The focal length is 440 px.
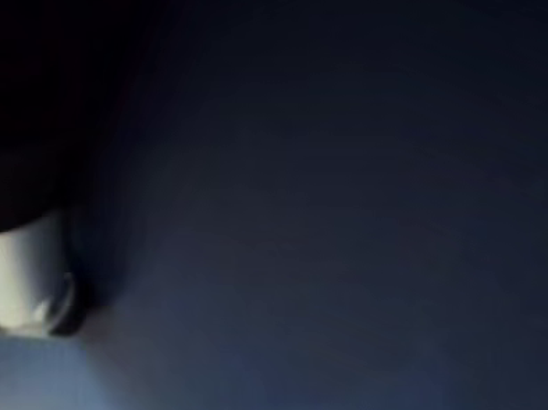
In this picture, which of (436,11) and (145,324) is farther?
(145,324)

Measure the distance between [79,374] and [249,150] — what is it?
0.241 feet

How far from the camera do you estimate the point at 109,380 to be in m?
0.094

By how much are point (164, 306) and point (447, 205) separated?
0.164 feet

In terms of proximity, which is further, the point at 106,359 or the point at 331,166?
the point at 106,359

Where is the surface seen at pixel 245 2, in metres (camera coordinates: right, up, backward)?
(-0.004, 0.025, -0.056)

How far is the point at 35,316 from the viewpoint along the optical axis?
80mm

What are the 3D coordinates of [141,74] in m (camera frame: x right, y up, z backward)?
(-0.020, 0.020, -0.064)

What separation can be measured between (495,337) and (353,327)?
0.056 ft

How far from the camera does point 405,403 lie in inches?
2.72

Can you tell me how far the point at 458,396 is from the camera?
0.065 meters

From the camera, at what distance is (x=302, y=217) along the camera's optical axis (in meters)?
0.064

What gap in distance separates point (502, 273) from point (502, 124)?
18 millimetres

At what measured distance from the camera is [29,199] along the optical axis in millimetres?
66

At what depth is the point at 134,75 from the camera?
65mm

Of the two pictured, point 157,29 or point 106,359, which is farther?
point 106,359

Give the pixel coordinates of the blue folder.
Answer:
[360,209]

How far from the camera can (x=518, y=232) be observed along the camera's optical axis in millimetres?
55
